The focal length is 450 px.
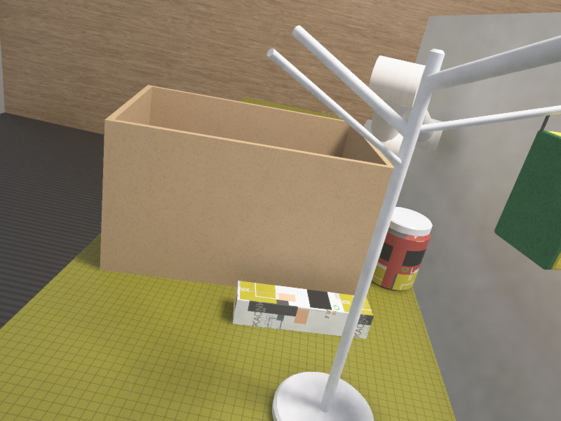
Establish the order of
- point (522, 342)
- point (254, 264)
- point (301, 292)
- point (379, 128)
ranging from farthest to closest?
1. point (379, 128)
2. point (522, 342)
3. point (254, 264)
4. point (301, 292)

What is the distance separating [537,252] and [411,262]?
0.377 meters

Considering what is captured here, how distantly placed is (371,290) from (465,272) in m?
0.354

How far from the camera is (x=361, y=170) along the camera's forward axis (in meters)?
0.604

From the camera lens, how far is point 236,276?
0.661 meters

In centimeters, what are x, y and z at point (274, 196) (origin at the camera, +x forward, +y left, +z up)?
(61.2, 0.8, 1.9)

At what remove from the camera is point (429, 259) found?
1.219 m

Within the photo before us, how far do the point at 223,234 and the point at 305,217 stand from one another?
4.63 inches

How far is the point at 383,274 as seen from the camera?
0.733m

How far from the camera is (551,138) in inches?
13.36

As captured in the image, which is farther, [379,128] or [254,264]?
[379,128]

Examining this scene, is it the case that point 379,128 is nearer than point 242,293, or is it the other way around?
point 242,293

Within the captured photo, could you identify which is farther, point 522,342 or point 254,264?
point 522,342

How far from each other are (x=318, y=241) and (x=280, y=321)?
0.127 meters

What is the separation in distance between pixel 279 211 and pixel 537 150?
34.1 cm

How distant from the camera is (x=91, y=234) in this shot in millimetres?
2516

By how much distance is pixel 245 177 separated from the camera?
0.597 m

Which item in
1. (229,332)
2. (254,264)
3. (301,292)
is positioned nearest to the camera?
(229,332)

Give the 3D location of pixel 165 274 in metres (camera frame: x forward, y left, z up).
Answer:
(0.652, 0.168, -0.093)

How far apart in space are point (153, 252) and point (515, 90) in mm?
785

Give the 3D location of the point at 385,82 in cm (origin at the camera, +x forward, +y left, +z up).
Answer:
(85.7, -20.0, 24.4)

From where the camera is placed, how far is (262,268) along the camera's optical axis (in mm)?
658

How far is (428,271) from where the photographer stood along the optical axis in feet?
3.973
